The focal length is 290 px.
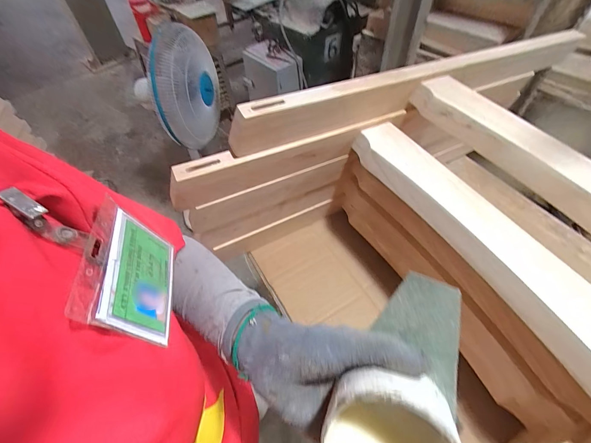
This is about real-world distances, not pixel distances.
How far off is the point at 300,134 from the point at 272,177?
0.08 m

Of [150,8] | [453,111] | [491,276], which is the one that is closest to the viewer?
[491,276]

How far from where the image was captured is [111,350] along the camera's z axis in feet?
0.60

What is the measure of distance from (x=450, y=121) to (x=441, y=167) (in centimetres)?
6.7

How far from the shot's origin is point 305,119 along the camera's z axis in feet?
1.34

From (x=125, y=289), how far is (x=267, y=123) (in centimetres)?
27.4

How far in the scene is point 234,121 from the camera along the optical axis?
14.59 inches

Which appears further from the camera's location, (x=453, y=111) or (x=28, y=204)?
(x=453, y=111)

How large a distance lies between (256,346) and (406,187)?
0.32 meters

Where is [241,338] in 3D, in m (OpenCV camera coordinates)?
(-0.045, 0.095, 0.234)

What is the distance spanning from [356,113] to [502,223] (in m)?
0.26

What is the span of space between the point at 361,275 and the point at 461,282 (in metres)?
0.19

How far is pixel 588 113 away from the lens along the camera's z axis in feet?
2.94

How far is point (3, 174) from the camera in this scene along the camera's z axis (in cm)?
15.6

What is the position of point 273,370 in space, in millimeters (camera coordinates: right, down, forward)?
(-17, 111, 214)

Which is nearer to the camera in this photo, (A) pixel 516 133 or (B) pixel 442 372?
(B) pixel 442 372

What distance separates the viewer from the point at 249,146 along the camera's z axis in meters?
0.41

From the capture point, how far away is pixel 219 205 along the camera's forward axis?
451mm

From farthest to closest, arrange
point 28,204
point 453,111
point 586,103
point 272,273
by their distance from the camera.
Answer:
1. point 586,103
2. point 272,273
3. point 453,111
4. point 28,204

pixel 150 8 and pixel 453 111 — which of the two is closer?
pixel 453 111

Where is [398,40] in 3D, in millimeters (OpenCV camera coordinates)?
(369, -654, 1050)

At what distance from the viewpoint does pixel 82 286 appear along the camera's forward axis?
6.82 inches

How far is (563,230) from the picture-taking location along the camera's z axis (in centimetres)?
63.6
